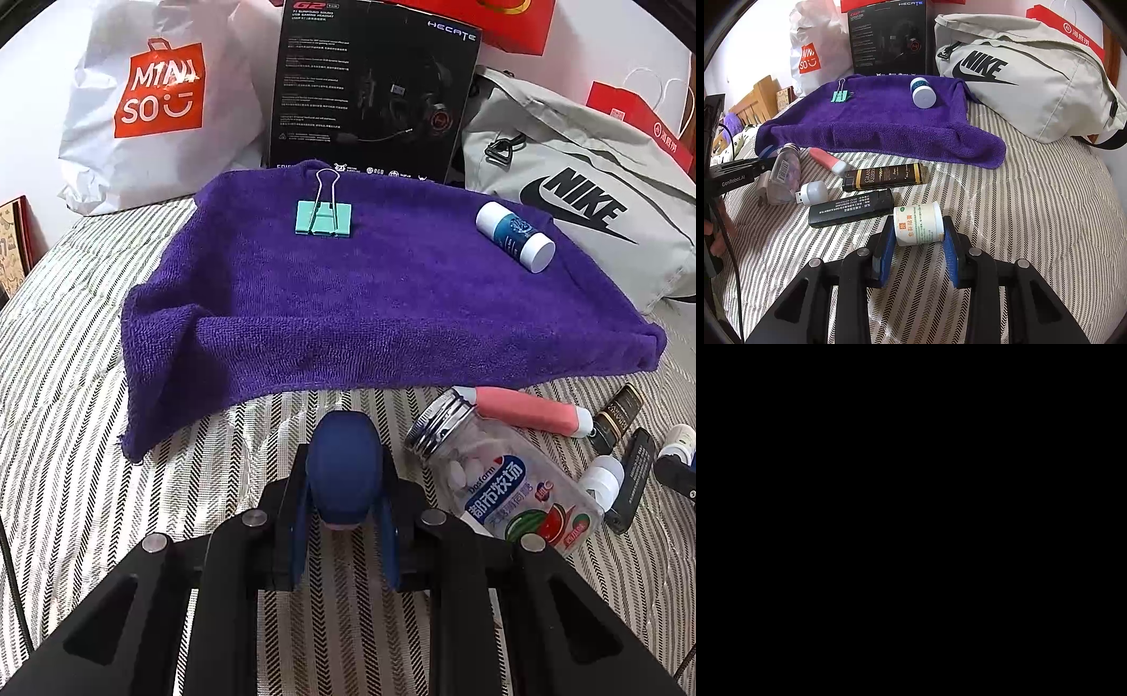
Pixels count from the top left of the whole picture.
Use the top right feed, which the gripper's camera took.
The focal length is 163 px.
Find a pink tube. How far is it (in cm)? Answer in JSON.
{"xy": [828, 160], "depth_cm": 16.1}
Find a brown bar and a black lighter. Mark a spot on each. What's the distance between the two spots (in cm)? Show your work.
Brown bar: at (883, 177), depth ≈ 14.6 cm
Black lighter: at (850, 209), depth ≈ 12.2 cm
Offset across the image ≈ 3.5 cm
Depth offset = 14.6 − 12.2 = 2.4 cm
Distance = √(offset across the image² + depth offset²) = √(3.5² + 2.4²) = 4.2 cm
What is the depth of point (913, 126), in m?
0.145
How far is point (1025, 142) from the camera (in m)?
0.198
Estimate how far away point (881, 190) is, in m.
0.149
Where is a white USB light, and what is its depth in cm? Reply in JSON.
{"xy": [812, 193], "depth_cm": 12.2}
